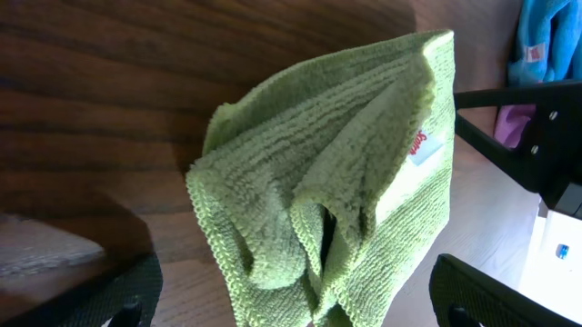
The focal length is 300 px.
Q: With a reach of 30 inches from the fingertips, would the gripper be able to touch the blue cloth located at (550, 16) without moving the arm?
A: yes
Q: Which side of the purple cloth located at (516, 114) are the jaws on in the picture, left or right?
A: left
Q: relative to the purple cloth located at (516, 114), is the blue cloth located at (550, 16) down or up in the photo
A: up
